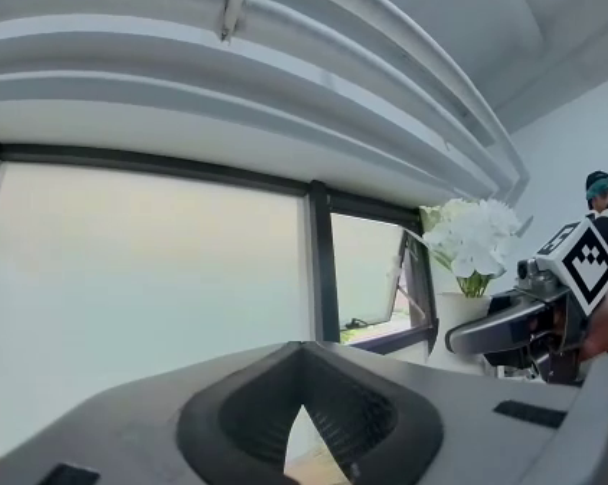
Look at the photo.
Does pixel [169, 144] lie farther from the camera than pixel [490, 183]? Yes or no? No
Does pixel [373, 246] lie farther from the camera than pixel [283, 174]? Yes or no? Yes
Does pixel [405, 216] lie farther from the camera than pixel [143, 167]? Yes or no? Yes
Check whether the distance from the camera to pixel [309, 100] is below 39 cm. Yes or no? No
